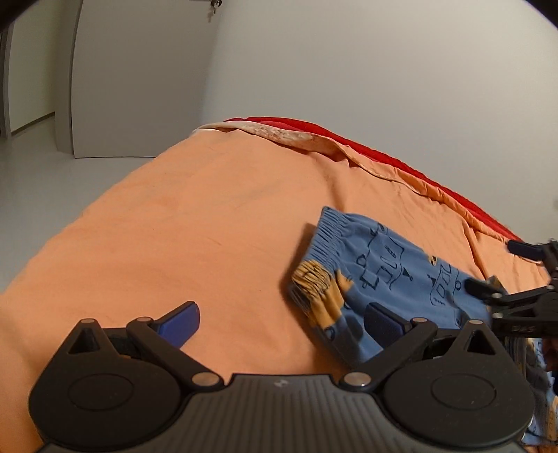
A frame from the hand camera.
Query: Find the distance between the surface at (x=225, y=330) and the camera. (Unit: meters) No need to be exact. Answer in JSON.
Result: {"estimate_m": 0.14}
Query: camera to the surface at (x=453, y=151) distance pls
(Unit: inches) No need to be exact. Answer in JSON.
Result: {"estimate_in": 45}
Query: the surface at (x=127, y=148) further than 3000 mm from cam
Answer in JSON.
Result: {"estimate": false}
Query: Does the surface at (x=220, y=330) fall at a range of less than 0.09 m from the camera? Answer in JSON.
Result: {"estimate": false}
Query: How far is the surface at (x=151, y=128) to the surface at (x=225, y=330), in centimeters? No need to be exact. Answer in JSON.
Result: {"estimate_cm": 142}
